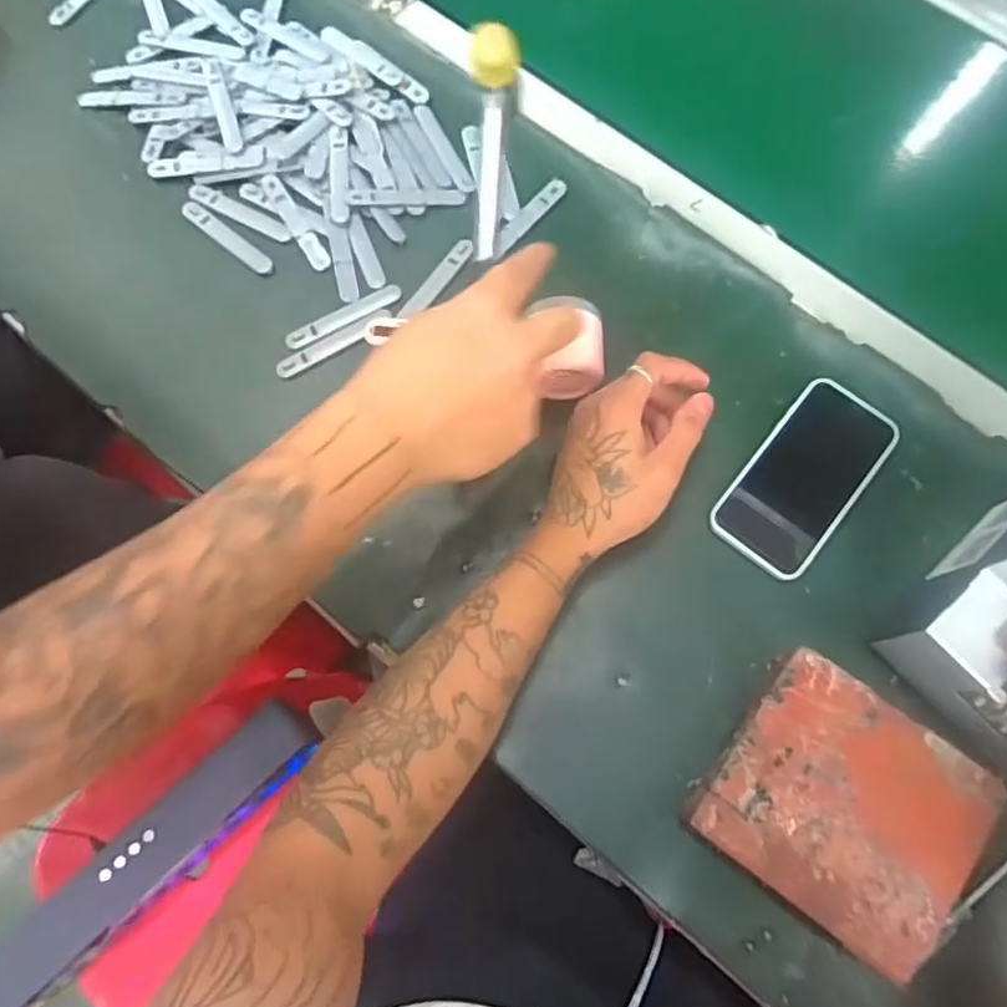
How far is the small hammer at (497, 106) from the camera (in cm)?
39.1
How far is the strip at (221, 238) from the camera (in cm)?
56.6
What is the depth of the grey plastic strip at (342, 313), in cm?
54.7
